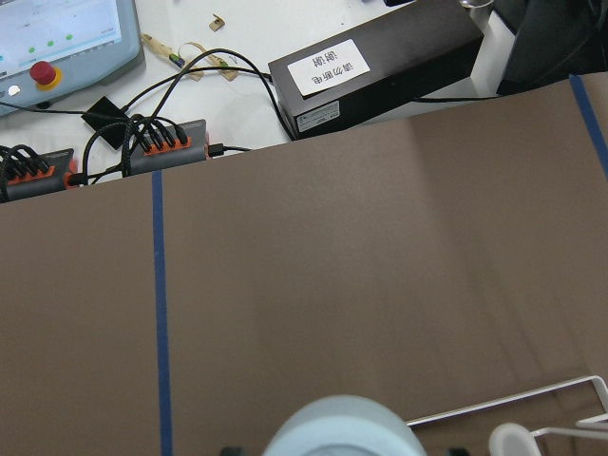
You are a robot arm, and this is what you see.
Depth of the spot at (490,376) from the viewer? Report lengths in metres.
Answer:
About 0.331 metres from the camera.
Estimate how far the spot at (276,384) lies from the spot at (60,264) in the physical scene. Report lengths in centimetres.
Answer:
I get 23.1 centimetres.
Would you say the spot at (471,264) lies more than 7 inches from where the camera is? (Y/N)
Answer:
Y
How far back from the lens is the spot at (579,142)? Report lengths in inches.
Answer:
It's 15.1 inches away.
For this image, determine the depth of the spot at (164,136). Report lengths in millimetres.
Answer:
507 millimetres from the camera.
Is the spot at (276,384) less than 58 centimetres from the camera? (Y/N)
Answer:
Y
